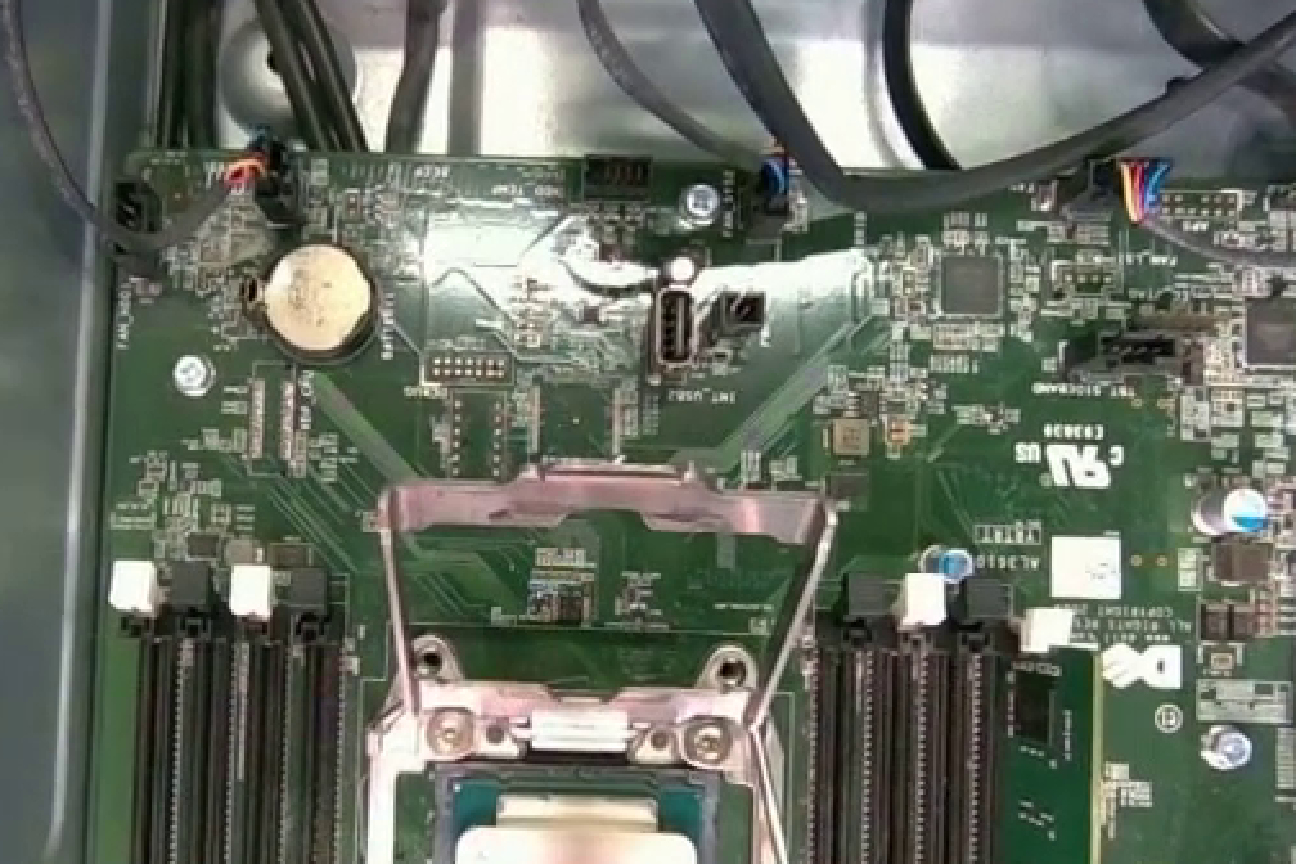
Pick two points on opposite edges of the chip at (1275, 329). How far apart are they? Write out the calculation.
Actual span ~ 1.3 cm
Edges: (1275, 299), (1275, 366)
Span in pixels = 366 - 299 = 67 px
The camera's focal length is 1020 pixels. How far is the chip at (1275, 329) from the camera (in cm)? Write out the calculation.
Distance = focal length * actual span / span in pixels = 1020 * 1.3 / 67 = 19.8 cm
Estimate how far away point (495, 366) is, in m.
0.192
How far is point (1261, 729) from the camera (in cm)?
18.8
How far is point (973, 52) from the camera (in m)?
0.207
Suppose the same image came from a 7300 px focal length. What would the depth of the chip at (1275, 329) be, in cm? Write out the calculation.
Distance = focal length * actual span / span in pixels = 7300 * 1.3 / 67 = 141.6 cm
